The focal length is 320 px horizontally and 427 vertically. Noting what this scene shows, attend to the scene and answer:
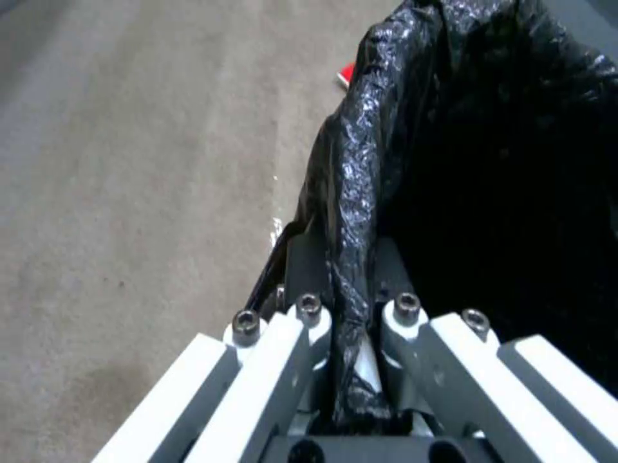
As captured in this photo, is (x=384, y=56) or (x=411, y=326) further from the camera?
(x=384, y=56)

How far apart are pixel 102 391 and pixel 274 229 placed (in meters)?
0.293

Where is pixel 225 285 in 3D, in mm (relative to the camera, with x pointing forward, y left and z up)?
(472, 127, -61)

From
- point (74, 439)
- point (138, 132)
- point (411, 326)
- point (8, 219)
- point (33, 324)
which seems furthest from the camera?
point (138, 132)

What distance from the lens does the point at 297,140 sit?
657mm

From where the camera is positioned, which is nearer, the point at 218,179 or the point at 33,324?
the point at 33,324

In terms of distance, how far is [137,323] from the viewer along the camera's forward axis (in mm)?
413

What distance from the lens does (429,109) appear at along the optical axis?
161mm

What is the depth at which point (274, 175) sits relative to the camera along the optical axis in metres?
0.597

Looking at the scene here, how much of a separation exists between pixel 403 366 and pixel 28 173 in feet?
1.917

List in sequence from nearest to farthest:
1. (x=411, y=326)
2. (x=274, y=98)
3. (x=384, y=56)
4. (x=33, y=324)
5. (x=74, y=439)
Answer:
(x=411, y=326)
(x=384, y=56)
(x=74, y=439)
(x=33, y=324)
(x=274, y=98)

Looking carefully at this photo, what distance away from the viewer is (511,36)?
0.511 feet

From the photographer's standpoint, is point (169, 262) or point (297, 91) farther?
point (297, 91)

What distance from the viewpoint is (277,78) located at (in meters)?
0.734

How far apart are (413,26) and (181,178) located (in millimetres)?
480

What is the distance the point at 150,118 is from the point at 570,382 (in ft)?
2.098

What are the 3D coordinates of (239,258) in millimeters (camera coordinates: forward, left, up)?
(498, 112, -33)

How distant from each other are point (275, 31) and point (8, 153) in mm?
593

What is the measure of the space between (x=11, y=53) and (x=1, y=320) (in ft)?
1.285

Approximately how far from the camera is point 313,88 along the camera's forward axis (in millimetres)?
755

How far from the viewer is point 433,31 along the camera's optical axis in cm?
14.0

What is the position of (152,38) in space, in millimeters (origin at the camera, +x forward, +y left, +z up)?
(674, 341, 311)

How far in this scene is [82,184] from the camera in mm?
476
